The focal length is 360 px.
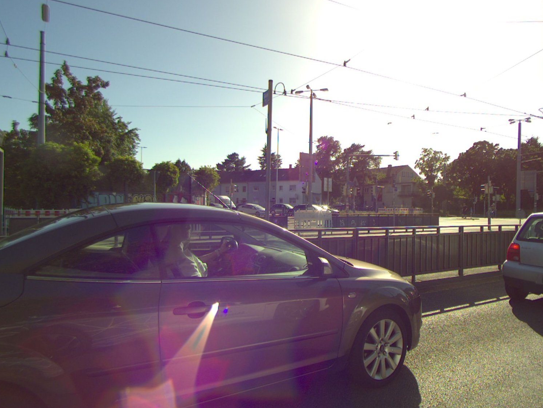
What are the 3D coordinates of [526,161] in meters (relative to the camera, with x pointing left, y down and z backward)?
(-42.14, -6.74, -57.15)

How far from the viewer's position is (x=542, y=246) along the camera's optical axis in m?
5.10

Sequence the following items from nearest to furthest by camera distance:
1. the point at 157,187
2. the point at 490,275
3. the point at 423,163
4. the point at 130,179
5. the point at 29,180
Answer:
the point at 490,275, the point at 29,180, the point at 130,179, the point at 157,187, the point at 423,163

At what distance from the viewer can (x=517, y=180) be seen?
1857 inches

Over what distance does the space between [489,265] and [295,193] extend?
70.7m

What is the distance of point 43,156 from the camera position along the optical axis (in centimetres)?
1996

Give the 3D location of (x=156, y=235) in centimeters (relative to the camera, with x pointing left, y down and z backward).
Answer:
(98, 26, -311)

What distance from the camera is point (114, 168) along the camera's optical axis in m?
22.0

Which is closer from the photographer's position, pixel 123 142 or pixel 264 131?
pixel 264 131

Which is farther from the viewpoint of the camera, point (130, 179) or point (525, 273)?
point (130, 179)

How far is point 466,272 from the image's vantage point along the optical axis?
7.08 metres

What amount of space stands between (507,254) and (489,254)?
7.40 feet

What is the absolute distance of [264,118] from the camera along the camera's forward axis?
5.03m

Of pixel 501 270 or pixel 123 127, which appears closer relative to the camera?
pixel 501 270

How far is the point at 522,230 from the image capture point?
5.61 m

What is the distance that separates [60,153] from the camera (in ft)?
65.4

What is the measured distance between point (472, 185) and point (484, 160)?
5484mm

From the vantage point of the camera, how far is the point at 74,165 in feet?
66.7

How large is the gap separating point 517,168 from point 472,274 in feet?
166

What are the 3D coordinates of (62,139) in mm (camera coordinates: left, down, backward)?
(13956, -4129, -24540)

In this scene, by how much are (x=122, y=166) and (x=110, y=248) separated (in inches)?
819

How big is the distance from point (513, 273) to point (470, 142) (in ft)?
237

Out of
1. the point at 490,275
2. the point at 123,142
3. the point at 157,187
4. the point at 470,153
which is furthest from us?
the point at 470,153
